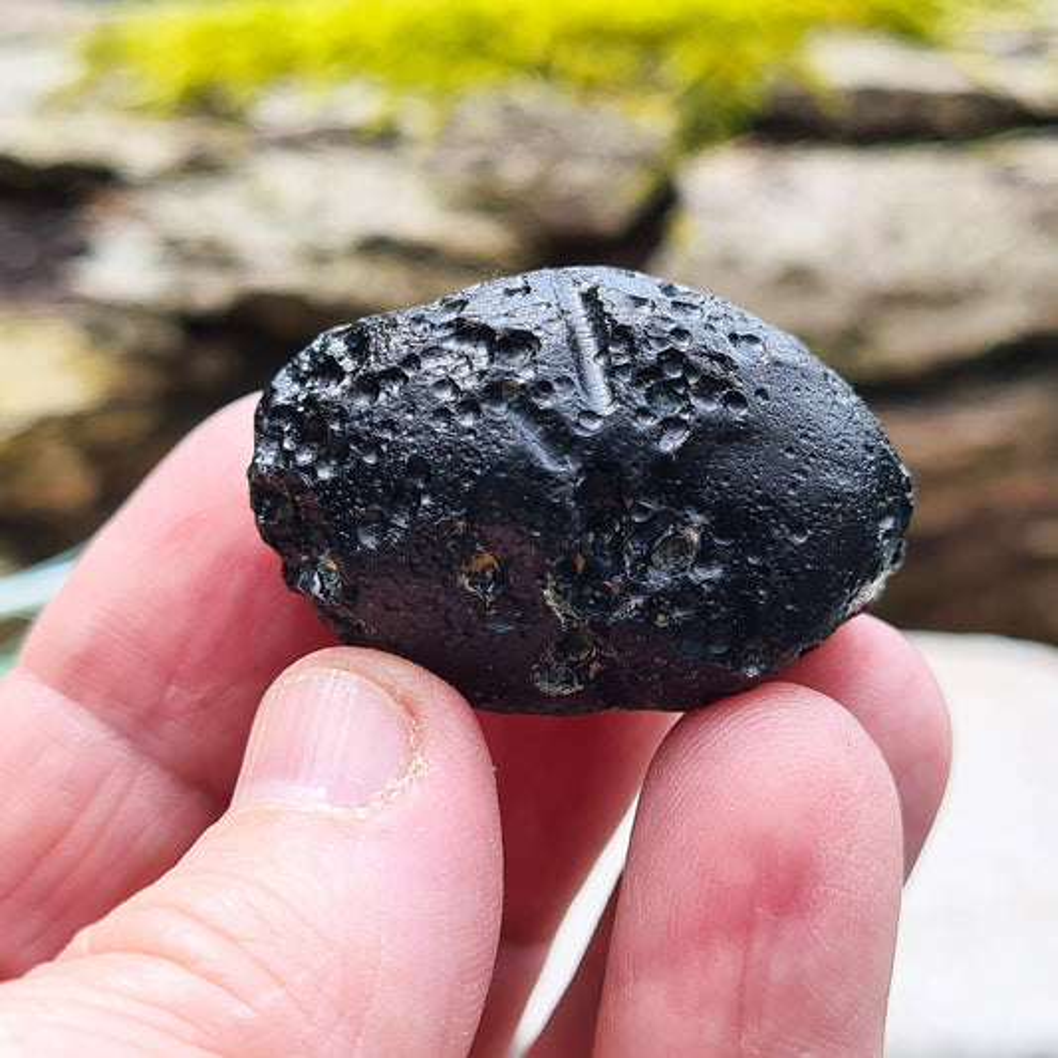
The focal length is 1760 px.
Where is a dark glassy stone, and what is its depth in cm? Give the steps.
Location: (578, 489)
Edge pixels: (257, 465), (906, 519)
Span in pixels = √((906 − 257)² + (519 − 465)²) = 651 px
True span ≈ 4.7 cm
Depth = focal length × true span / span in pixels = 1760 × 4.7 / 651 = 12.7 cm
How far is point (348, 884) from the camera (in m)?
0.115
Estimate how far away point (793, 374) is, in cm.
13.1
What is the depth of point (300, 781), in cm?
12.2
